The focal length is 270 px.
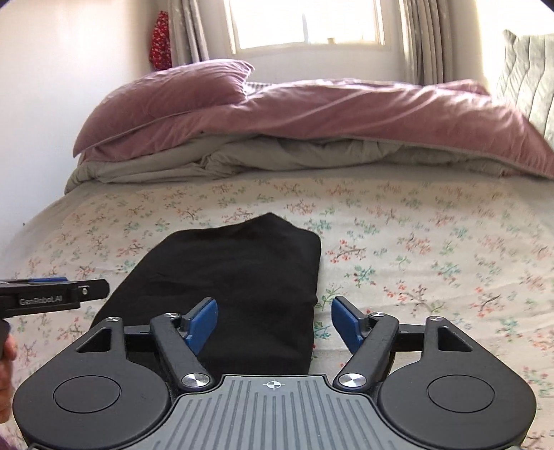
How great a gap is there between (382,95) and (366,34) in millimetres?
1850

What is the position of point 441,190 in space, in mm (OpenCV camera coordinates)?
(383, -85, 538)

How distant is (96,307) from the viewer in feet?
1.121

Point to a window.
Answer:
(306, 19)

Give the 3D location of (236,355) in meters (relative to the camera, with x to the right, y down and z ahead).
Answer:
(-0.040, 0.125, 0.234)

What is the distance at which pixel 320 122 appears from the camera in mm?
556

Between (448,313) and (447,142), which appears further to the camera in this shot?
(447,142)

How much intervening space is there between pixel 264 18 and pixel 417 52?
1346 mm

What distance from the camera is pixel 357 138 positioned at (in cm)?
55.7

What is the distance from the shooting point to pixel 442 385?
4.7cm

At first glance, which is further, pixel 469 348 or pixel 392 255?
pixel 392 255

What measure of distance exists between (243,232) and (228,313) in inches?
6.08

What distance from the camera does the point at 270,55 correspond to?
203.2cm

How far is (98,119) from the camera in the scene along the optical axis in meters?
0.741

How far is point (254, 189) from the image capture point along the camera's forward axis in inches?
23.67

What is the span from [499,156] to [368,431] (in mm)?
798

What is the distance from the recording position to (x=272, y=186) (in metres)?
0.608

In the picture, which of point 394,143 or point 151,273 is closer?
point 151,273
